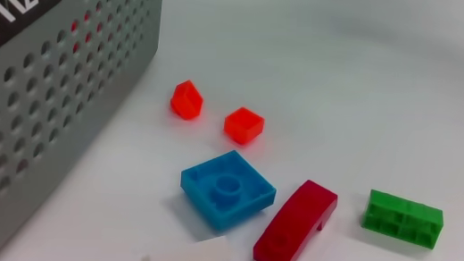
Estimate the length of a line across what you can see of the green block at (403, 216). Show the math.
Actual size ≈ 1.7 cm
Opposite edges: (397, 237), (409, 200)
Size in the image = √((409 - 397)² + (237 - 200)²) = 39 px
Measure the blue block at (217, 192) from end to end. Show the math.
Actual size ≈ 3.4 cm
Opposite edges: (195, 206), (256, 170)
Size in the image = √((256 - 195)² + (206 - 170)²) = 71 px
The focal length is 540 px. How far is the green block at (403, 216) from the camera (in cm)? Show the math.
Depth = focal length · actual size / size in the image = 540 · 1.7 / 39 = 23.5 cm
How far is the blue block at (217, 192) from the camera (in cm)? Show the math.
Depth = focal length · actual size / size in the image = 540 · 3.4 / 71 = 25.9 cm
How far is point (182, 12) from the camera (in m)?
0.420
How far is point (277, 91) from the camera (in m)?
0.337
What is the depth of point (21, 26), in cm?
18.4
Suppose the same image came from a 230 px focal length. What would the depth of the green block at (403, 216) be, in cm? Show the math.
Depth = focal length · actual size / size in the image = 230 · 1.7 / 39 = 10.0 cm
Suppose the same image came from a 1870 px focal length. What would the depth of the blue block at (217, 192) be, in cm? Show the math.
Depth = focal length · actual size / size in the image = 1870 · 3.4 / 71 = 89.5 cm
